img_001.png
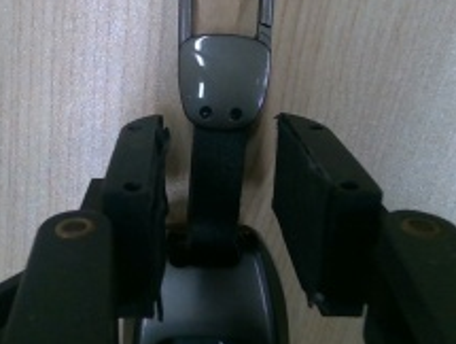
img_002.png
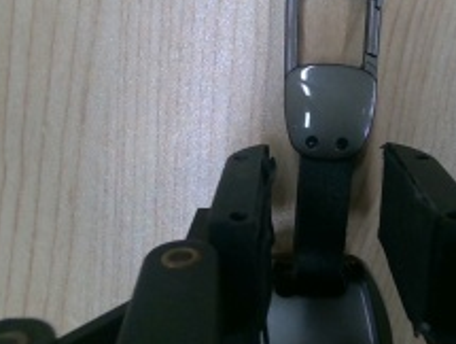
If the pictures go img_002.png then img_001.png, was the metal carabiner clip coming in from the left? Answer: no
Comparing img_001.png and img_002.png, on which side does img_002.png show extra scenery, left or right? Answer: left
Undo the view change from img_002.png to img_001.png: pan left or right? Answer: left
